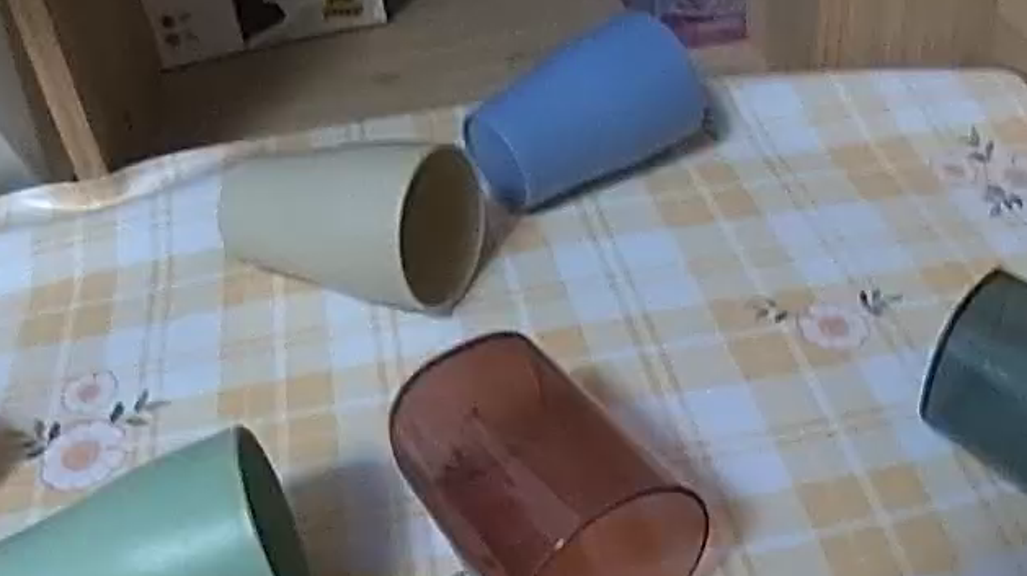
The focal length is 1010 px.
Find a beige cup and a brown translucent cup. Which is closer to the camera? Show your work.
Beige cup: pixel (386, 224), depth: about 39.2 cm
Brown translucent cup: pixel (603, 563), depth: about 30.2 cm
Comparison: 30.2 < 39.2
Closer to the camera: brown translucent cup
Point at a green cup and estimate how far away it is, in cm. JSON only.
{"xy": [177, 570], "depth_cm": 28.7}
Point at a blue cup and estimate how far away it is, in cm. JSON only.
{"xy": [621, 92], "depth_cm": 45.0}
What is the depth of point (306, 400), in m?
0.412
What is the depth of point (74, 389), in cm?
44.0
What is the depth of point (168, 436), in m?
0.410
